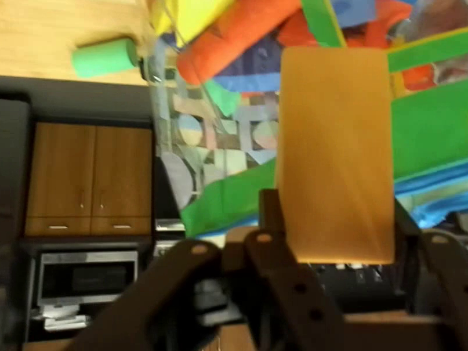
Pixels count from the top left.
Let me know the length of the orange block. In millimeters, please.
76
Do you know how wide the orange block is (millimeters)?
40
